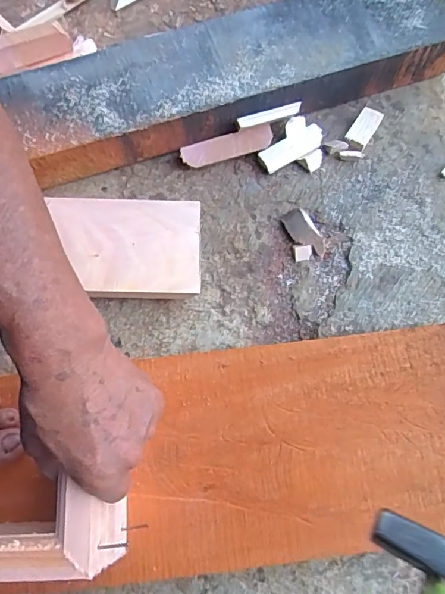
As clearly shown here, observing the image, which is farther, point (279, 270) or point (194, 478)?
point (279, 270)

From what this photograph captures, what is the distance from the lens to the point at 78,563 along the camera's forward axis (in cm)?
30.4

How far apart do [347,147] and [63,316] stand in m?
0.412

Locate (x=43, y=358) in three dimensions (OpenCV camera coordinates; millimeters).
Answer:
(-109, 37, 280)

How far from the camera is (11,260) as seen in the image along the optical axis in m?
0.267

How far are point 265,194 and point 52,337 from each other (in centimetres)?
34.0

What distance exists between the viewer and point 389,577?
0.418 metres

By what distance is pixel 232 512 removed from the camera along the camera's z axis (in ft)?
1.353

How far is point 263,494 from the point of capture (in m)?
0.417

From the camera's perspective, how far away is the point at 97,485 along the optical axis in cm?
29.7

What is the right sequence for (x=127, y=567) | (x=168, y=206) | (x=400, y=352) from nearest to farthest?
1. (x=127, y=567)
2. (x=400, y=352)
3. (x=168, y=206)

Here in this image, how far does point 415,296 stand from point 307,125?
24.1 cm

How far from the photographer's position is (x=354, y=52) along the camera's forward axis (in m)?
0.527

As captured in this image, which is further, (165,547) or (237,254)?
(237,254)

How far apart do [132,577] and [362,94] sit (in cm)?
58.3

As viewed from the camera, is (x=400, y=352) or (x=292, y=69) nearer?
(x=400, y=352)

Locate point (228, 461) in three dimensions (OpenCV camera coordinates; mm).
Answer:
(6, 153, 426)

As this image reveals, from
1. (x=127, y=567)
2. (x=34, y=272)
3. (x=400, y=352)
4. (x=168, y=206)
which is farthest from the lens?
(x=168, y=206)

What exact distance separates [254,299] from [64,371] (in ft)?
0.867

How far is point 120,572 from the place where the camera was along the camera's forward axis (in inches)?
15.58

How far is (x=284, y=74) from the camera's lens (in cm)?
51.8

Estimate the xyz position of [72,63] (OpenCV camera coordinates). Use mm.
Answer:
(-176, -274, 540)

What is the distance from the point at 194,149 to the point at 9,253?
332mm
